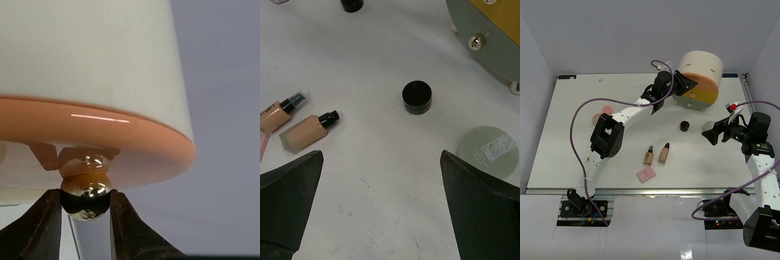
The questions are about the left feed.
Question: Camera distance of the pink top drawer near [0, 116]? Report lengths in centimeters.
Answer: 7.7 centimeters

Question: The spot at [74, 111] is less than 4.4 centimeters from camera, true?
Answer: no

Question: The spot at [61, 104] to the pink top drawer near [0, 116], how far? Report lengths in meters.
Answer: 0.015 meters

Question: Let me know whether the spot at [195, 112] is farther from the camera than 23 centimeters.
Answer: yes

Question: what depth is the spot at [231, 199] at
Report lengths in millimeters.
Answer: 538 millimeters

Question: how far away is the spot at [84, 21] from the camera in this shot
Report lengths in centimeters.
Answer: 9.3 centimeters

